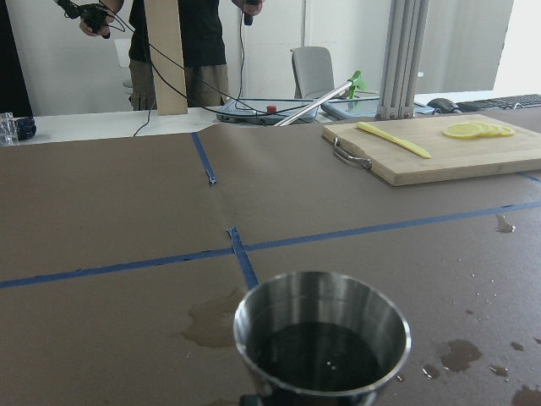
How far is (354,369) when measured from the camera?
183 mm

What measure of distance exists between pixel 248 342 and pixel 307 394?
41 mm

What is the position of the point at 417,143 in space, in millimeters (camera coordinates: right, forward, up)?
(220, 588, 92)

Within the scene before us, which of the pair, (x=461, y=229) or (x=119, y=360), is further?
(x=461, y=229)

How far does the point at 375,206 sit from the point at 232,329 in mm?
235

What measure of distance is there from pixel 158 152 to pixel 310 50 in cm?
172.4

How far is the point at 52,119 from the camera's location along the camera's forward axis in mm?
1207

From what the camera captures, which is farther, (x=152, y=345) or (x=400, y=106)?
(x=400, y=106)

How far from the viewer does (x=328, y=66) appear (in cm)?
225.8

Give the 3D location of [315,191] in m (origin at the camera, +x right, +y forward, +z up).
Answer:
(0.055, 0.476, 0.016)

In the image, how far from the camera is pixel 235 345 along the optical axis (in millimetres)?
260

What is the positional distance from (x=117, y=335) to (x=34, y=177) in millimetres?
348

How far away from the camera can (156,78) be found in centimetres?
120.5

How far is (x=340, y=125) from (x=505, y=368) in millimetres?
498

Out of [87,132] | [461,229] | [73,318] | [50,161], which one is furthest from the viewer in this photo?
[87,132]

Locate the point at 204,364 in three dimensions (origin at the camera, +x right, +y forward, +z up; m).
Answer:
(-0.042, 0.247, -0.100)

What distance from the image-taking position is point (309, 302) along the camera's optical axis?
0.193m

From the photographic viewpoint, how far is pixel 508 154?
0.541 m

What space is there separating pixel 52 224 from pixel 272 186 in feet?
0.808

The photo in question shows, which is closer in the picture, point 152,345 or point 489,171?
point 152,345

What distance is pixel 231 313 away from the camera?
287 millimetres

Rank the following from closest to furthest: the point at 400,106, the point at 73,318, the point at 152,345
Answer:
1. the point at 152,345
2. the point at 73,318
3. the point at 400,106

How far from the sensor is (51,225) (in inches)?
15.86
